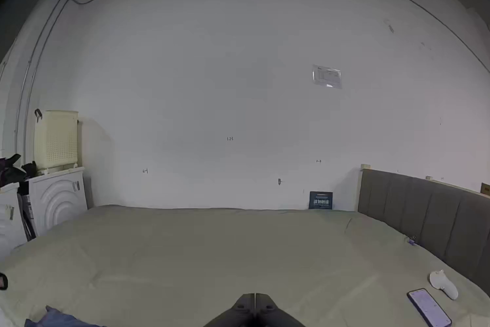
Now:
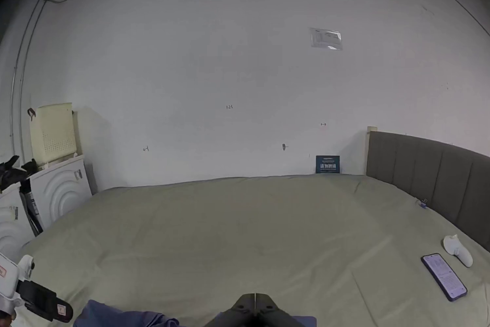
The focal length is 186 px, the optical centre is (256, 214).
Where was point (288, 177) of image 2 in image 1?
[281, 211]
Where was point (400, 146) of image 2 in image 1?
[392, 184]
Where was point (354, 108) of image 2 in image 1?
[349, 146]
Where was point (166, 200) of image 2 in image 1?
[161, 224]
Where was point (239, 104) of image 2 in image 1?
[240, 136]
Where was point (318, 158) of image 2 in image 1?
[312, 193]
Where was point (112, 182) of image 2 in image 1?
[108, 199]
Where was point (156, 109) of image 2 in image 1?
[159, 132]
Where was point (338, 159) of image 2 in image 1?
[331, 196]
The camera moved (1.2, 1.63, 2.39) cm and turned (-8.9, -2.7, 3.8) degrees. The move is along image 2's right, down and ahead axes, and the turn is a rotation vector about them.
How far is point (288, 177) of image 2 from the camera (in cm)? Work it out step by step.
Match in image 1: (281, 211)
Lens distortion: small
Without the rotation = (281, 211) rotated by (8.9, 2.7, -3.8) degrees = (289, 180)
Parallax in y = 180 - 177 = 3 px, too small to triangulate
Depth by eye ≈ 109.8 cm
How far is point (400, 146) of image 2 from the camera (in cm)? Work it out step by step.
Match in image 1: (392, 184)
Lens distortion: too large to triangulate
Depth by eye ≈ 72.6 cm
